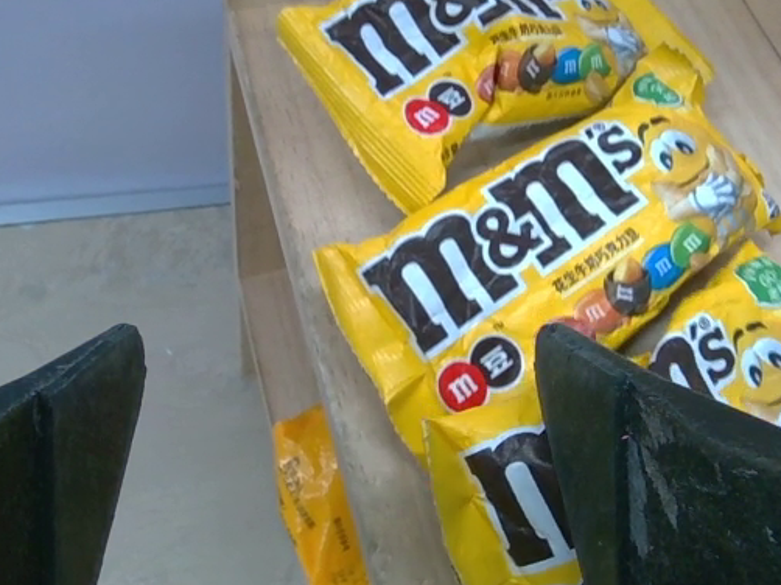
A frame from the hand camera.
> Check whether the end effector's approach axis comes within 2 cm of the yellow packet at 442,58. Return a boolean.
False
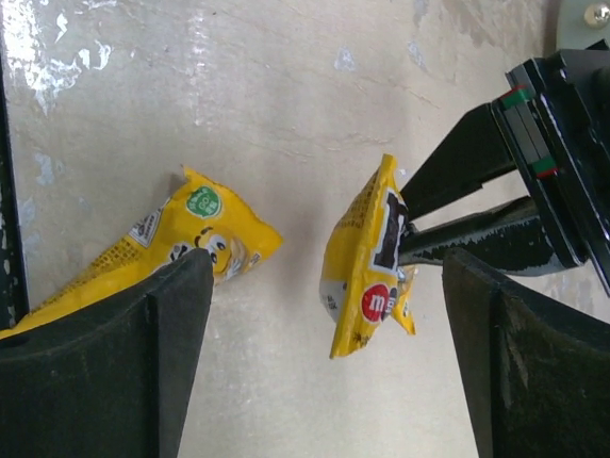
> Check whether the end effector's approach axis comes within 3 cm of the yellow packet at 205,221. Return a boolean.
False
